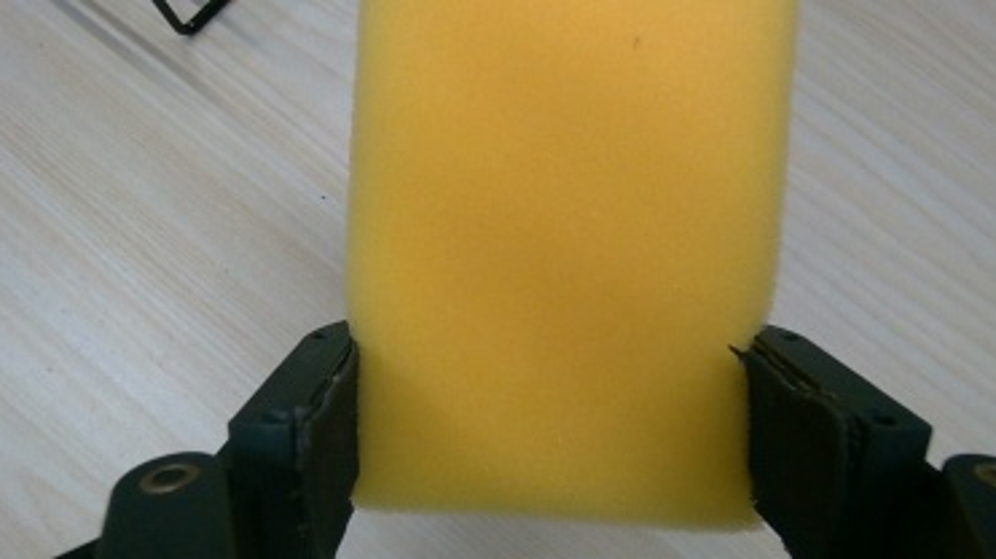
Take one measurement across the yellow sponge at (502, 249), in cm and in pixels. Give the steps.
Physical size ≈ 6.8 cm
Opposite edges: (350, 240), (773, 265)
Size in the image = √((773 − 350)² + (265 − 240)²) = 424 px
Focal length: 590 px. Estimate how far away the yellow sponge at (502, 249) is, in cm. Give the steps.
Distance from the camera = focal length × physical size / size in the image = 590 × 6.8 / 424 = 9.5 cm
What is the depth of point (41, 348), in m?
0.209
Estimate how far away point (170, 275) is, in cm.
21.6
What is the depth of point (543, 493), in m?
0.094
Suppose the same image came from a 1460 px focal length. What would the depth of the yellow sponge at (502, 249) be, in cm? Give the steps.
Distance from the camera = focal length × physical size / size in the image = 1460 × 6.8 / 424 = 23.4 cm
